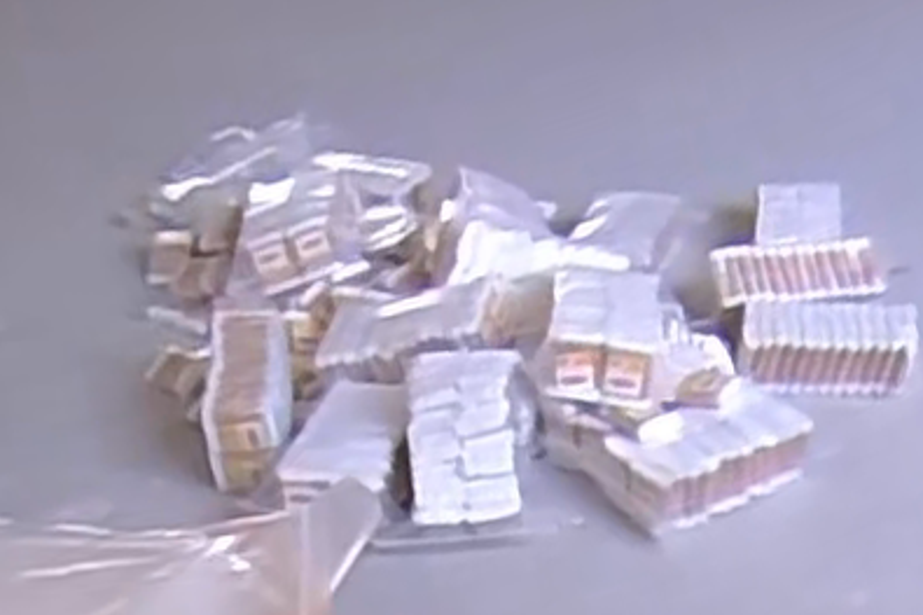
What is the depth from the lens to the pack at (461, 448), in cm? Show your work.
Edge pixels: (467, 350), (467, 524)
Physical size across the view ≈ 18.3 cm
Size in the image = 524 − 350 = 174 px
Focal length ≈ 1510 px
Distance = focal length × physical size / size in the image = 1510 × 18.3 / 174 = 158.8 cm
